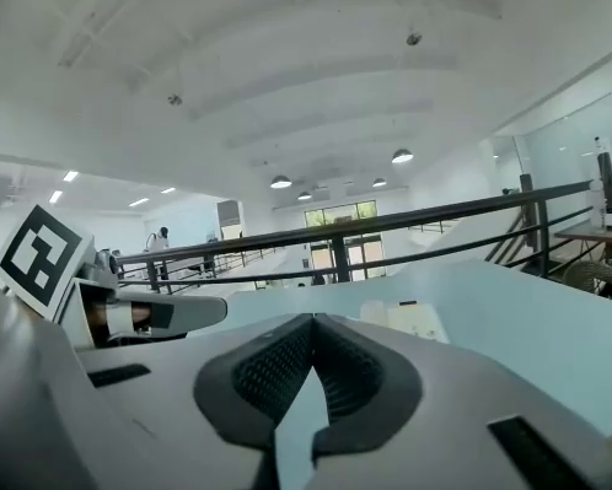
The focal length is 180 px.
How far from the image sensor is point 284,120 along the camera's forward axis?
3.901 meters

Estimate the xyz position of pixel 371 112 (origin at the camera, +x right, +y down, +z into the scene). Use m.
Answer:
(1.616, -3.272, 3.735)

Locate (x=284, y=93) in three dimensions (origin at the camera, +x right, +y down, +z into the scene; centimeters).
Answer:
(-48.0, -301.6, 301.6)

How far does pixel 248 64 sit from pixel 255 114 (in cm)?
135.3

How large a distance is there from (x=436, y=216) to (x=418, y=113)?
483.2 cm

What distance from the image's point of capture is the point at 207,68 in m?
2.025

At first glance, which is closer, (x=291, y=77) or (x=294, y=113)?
(x=291, y=77)

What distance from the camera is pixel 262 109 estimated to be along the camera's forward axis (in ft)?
11.123

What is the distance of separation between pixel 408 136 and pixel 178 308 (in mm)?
6575

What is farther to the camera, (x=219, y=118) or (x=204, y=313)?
(x=219, y=118)

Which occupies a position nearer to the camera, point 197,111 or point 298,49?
point 298,49

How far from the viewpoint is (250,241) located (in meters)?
1.045

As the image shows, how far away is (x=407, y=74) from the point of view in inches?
95.71

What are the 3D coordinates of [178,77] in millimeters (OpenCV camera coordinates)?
(-2155, -2630, 1990)

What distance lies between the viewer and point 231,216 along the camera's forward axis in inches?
254.02

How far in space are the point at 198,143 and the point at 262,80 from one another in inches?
88.89

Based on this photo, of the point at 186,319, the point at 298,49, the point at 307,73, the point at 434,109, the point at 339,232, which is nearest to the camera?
the point at 186,319

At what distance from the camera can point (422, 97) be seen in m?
3.018

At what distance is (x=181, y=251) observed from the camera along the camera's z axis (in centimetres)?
119.8

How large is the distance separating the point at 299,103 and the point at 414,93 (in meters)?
2.660

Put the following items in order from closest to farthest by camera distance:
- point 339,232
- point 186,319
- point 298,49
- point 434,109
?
1. point 186,319
2. point 339,232
3. point 298,49
4. point 434,109

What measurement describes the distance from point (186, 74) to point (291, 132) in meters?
2.730

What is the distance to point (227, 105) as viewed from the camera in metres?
3.037
